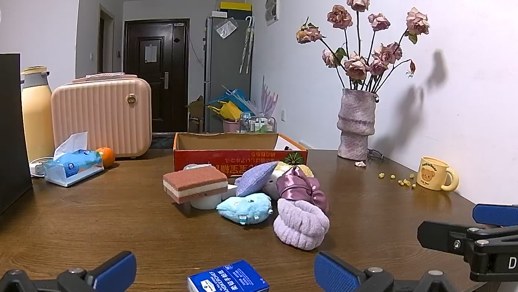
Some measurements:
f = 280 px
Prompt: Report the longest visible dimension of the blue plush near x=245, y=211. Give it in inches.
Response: 3.5 in

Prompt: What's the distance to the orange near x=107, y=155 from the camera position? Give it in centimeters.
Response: 71.5 cm

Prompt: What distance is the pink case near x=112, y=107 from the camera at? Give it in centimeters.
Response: 73.4 cm

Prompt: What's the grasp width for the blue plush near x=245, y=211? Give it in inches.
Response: 1.8 in

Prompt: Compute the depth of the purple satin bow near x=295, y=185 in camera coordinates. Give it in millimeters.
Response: 453 mm

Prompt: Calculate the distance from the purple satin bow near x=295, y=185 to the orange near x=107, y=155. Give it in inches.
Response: 20.3 in

